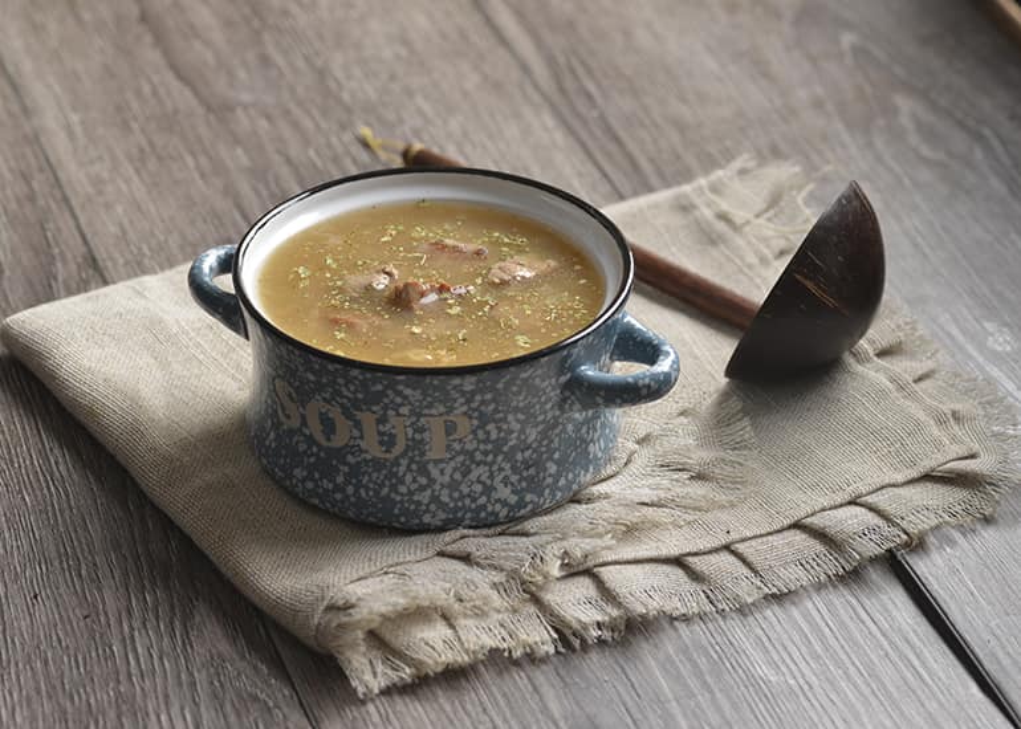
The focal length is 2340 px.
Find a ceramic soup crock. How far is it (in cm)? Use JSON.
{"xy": [435, 407], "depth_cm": 76.2}
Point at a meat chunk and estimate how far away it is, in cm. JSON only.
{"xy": [519, 271], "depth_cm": 82.0}
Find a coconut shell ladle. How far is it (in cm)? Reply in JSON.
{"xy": [796, 297], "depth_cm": 84.5}
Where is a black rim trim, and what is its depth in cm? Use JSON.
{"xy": [438, 370], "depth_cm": 75.1}
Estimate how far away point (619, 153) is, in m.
1.033
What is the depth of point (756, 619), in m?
0.779
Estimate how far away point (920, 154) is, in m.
1.030
